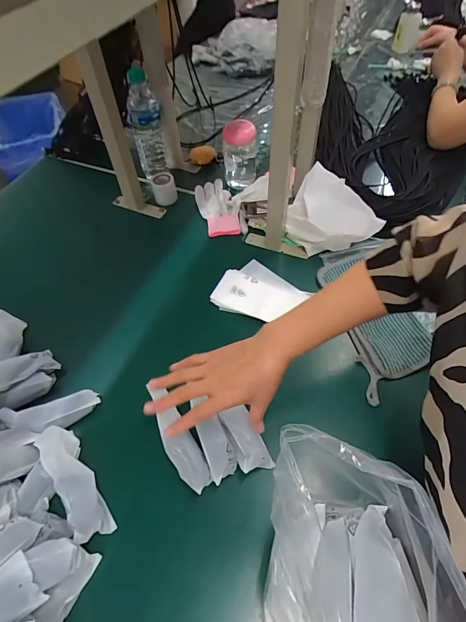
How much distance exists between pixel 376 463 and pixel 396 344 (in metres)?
0.360

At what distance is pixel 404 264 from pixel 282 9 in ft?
1.605

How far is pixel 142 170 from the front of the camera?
2.773ft

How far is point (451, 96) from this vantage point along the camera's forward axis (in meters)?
0.854

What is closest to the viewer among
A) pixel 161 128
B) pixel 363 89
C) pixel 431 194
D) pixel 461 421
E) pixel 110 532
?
pixel 461 421

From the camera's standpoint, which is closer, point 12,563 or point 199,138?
point 12,563

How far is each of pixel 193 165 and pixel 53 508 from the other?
0.762 meters

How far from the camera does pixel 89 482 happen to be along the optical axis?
45.0 centimetres

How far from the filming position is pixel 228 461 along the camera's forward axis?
45.4 centimetres

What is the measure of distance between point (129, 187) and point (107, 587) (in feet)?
2.252

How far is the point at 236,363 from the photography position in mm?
420

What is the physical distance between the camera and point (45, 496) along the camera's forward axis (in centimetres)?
45.4

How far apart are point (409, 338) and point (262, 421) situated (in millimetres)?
285

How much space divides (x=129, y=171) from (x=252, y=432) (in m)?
0.577

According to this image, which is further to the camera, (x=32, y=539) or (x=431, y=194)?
(x=431, y=194)

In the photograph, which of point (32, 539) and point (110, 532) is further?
point (110, 532)

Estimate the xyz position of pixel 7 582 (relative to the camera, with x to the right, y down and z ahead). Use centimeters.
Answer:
(-22.9, 27.6, 36.0)

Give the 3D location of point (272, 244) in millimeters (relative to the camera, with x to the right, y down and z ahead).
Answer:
(80, -134, 708)

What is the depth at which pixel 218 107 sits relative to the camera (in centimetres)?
109.1

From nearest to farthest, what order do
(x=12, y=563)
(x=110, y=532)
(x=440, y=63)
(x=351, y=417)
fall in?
1. (x=12, y=563)
2. (x=110, y=532)
3. (x=351, y=417)
4. (x=440, y=63)

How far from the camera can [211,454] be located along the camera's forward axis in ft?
1.497

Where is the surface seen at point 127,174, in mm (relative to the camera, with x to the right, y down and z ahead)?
(-221, -284, 738)

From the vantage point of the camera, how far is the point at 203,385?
0.425 metres
